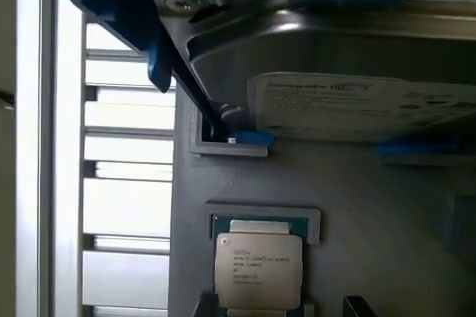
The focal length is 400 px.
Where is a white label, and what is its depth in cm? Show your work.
Pixel: (370, 104)
Edges: (251, 103), (474, 114)
Size in pixels = √((474 - 251)² + (114 - 103)²) = 223 px
True size ≈ 6.1 cm
Depth = focal length · true size / size in pixels = 400 · 6.1 / 223 = 10.9 cm
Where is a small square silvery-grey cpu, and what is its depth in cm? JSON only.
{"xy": [259, 270], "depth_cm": 18.5}
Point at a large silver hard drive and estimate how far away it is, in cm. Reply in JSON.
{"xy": [330, 50], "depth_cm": 6.2}
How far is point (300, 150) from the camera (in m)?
0.195
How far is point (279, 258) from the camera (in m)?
0.185
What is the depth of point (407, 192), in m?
0.196
